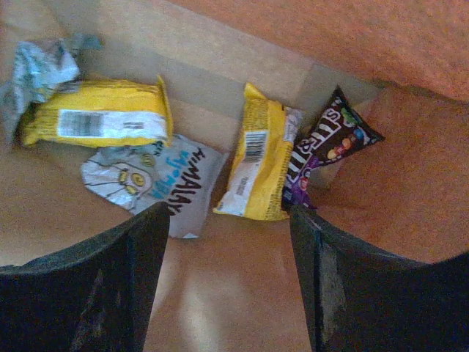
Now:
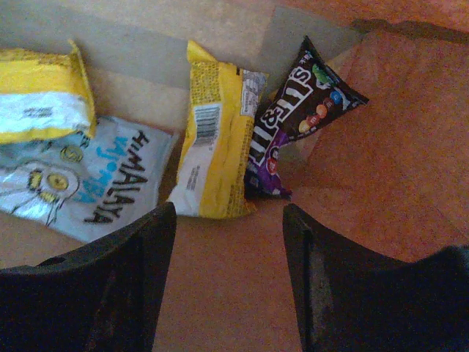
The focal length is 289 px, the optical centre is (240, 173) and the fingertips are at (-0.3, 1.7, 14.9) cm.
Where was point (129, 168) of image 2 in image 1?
[188, 176]
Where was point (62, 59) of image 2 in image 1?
[153, 88]
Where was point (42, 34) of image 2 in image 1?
[140, 71]
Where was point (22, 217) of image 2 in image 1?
[111, 202]
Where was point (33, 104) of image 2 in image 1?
[130, 119]
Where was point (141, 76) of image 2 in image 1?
[205, 106]
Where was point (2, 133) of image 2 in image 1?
[106, 138]
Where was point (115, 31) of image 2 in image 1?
[191, 73]
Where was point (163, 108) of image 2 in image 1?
[219, 132]
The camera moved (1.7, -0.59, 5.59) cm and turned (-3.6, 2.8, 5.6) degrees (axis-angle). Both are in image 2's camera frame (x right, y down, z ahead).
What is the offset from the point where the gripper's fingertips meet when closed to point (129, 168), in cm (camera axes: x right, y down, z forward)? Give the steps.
Same point in image 1: (188, 176)
Lens distortion: small
With the camera's turn undone = (188, 176) rotated by (3.6, -2.8, -5.6) degrees = (173, 164)
Shift in x = 173 - 129 = 44 px
Pixels from centre = 173 - 240 = -67 px
Depth = (focal length * move right - pixels from centre * move ahead) / shift = (289 * 1.7 - (-67) * 5.59) / 44 = (491.3 - (-374.53)) / 44 = 865.83 / 44 = 19.7 cm
Right of the camera = (x - centre x) * depth / focal length = (129 - 240) * 19.7 / 289 = -7.6 cm
Down from the camera = (y - centre y) * depth / focal length = (168 - 173) * 19.7 / 289 = -0.3 cm
From the fingertips = (right, down, depth) - fingertips = (-7.6, -0.3, 19.7) - (-0.3, 1.7, 14.9) = (-7.3, -2.0, 4.8) cm
Would the fingertips close on that exact spot? no
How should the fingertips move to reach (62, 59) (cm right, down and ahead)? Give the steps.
Same point in image 1: (153, 88)
Lens distortion: small
With the camera's turn undone = (153, 88) rotated by (3.6, -2.8, -5.6) degrees = (126, 76)
Shift in x = 126 - 62 = 64 px
Pixels from centre = 126 - 240 = -114 px
Depth = (focal length * move right - pixels from centre * move ahead) / shift = (289 * 1.7 - (-114) * 5.59) / 64 = (491.3 - (-637.26)) / 64 = 1128.56 / 64 = 17.6 cm
Right of the camera ≈ -10.9 cm
Down from the camera ≈ -7.1 cm
From the fingertips = (right, down, depth) - fingertips = (-10.9, -7.1, 17.6) - (-0.3, 1.7, 14.9) = (-10.6, -8.8, 2.7) cm
Would the fingertips close on that exact spot? no
